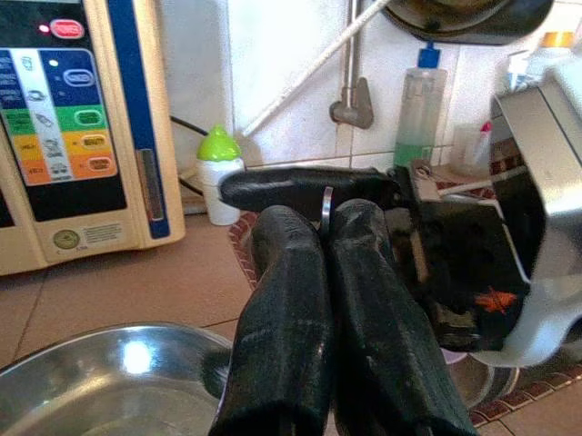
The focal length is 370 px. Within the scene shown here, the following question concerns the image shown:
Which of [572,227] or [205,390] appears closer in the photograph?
[572,227]

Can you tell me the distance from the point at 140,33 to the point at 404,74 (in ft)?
1.371

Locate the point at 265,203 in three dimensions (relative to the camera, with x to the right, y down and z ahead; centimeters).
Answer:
(-1.2, -0.7, 15.8)

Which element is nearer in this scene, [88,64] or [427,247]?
[427,247]

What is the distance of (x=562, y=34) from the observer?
0.575 m

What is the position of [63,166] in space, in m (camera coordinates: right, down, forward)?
(-0.182, -0.041, 0.289)

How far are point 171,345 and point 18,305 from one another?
158 millimetres

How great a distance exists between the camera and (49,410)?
0.693ft

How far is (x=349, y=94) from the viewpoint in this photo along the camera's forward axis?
502mm

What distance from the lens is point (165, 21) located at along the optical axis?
1.384 ft

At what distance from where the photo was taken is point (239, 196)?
15.4cm

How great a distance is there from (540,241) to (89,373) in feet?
0.811

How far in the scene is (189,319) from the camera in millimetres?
291

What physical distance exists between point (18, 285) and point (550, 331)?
38.0 cm

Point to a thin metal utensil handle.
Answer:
[326, 204]

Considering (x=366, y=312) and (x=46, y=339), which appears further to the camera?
(x=46, y=339)

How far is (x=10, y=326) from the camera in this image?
27.5cm

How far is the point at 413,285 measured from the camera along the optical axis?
0.424 feet
